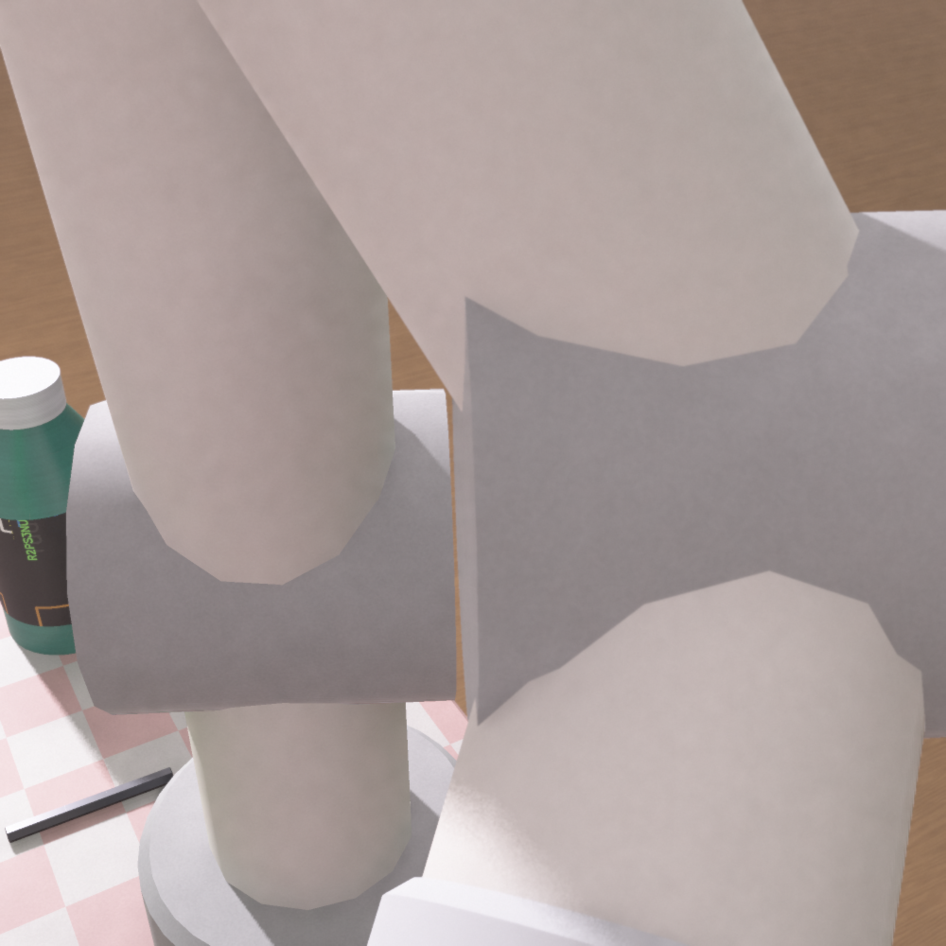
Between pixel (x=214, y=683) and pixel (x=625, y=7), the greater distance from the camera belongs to pixel (x=214, y=683).
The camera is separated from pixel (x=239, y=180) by 7.8 inches.
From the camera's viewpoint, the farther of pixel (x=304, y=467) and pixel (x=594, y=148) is pixel (x=304, y=467).
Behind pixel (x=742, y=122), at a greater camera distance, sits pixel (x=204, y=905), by 7.9 inches.
